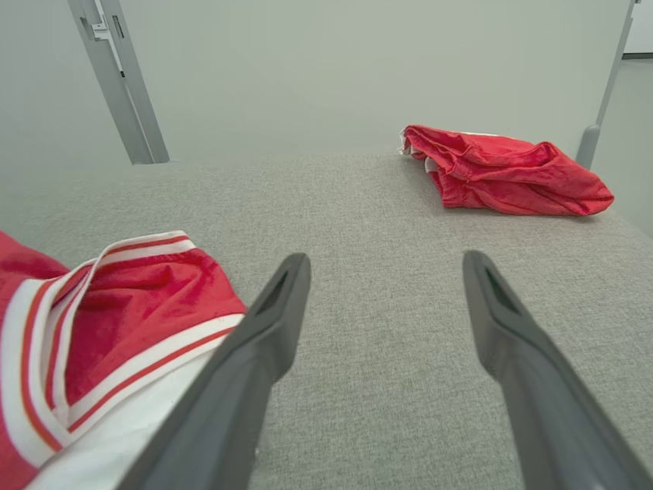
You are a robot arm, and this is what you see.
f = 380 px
(1) How far off is the spot at pixel x=100, y=264 from whoever took this picture, in cm?
Solution: 25.0 cm
(2) Where along the depth axis is the spot at pixel x=552, y=193, counting from the camera, in cm?
Solution: 30.7 cm
(3) Is the spot at pixel x=463, y=350 less than 16 cm away from where the picture was taken?
Solution: nope
